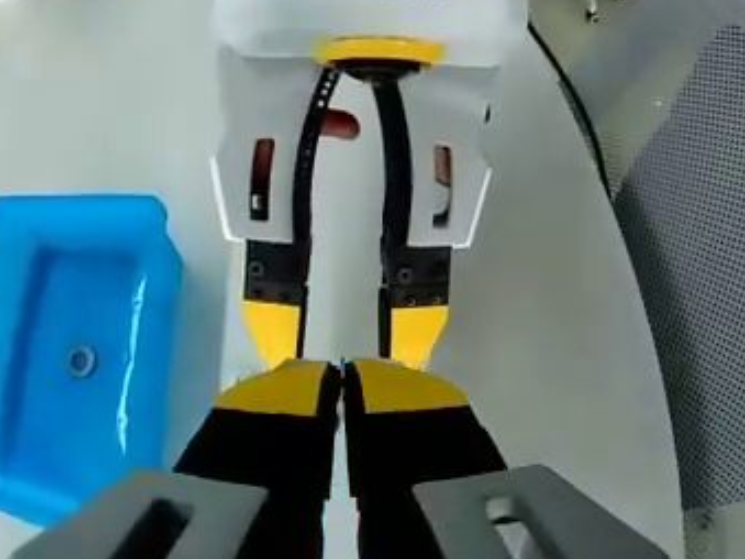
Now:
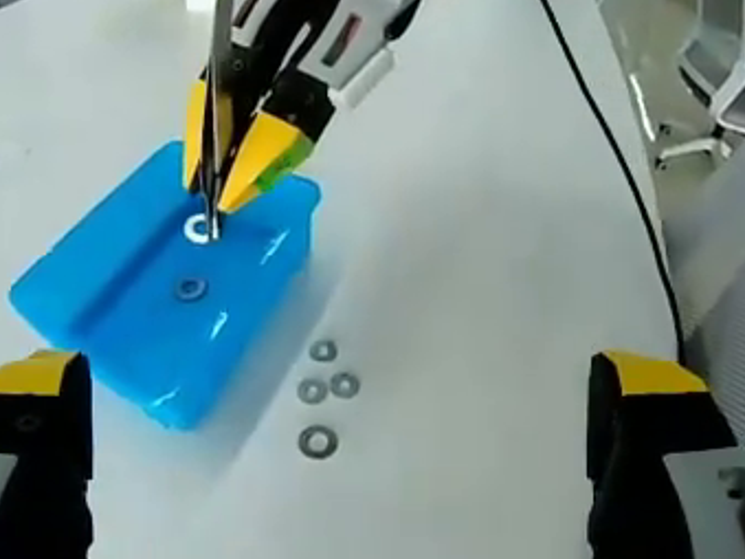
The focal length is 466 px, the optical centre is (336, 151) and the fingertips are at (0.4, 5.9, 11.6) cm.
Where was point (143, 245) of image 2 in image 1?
[17, 331]
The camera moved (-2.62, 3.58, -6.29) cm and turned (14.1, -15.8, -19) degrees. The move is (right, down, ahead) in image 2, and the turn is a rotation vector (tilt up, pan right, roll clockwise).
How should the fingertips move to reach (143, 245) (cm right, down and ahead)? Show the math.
Match in image 1: (17, 331)
Lens distortion: large, but it has little effect on this depth
Without the rotation = (17, 331) rotated by (-14.1, 15.8, 19) degrees = (103, 343)
Shift in y = 343 - 245 = 98 px
Pixels from centre = 343 - 151 = 192 px
Depth = (focal length * move down - pixels from centre * move ahead) / shift = (466 * 3.58 - 192 * (-6.29)) / 98 = (1668.28 - (-1207.68)) / 98 = 2875.96 / 98 = 29.3 cm
Right of the camera ~ -13.1 cm
Down from the camera ~ 6.4 cm
Offset = (right, down, depth) - fingertips = (-13.1, 6.4, 29.3) - (0.4, 5.9, 11.6) = (-13.5, 0.5, 17.7) cm
Between the fingers? no
